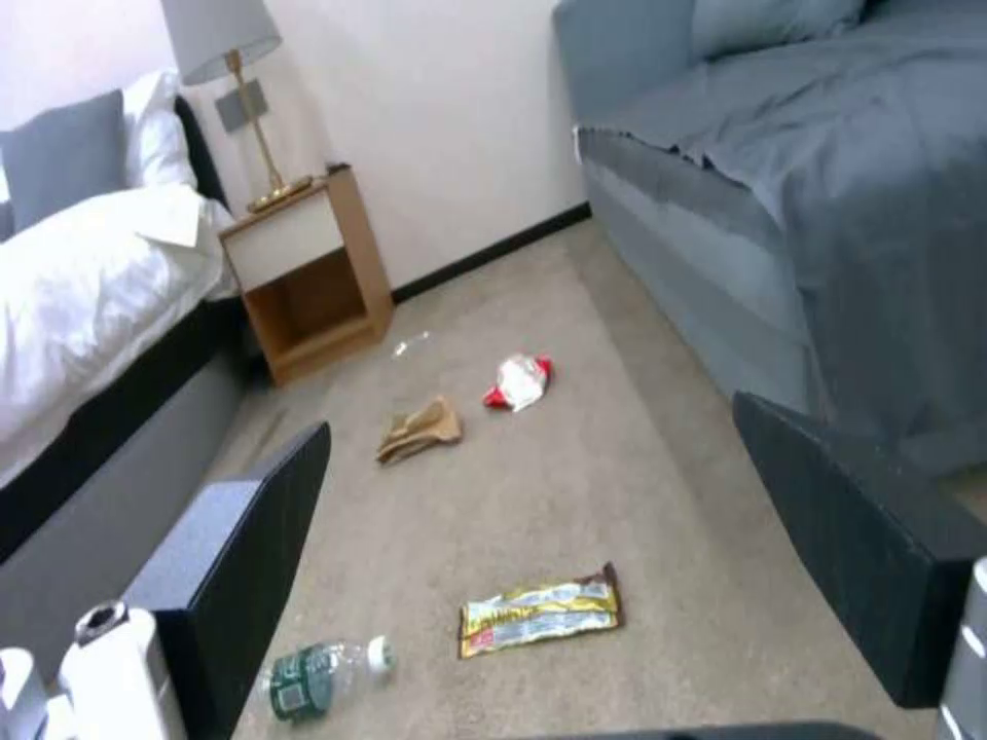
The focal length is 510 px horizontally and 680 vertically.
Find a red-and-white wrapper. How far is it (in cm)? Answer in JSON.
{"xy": [522, 376], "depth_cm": 105.4}
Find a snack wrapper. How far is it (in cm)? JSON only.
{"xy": [581, 604], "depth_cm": 60.6}
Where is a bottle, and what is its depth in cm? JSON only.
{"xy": [309, 679], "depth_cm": 61.7}
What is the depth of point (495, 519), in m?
0.801
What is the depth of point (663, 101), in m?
1.161
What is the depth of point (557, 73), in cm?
181.4
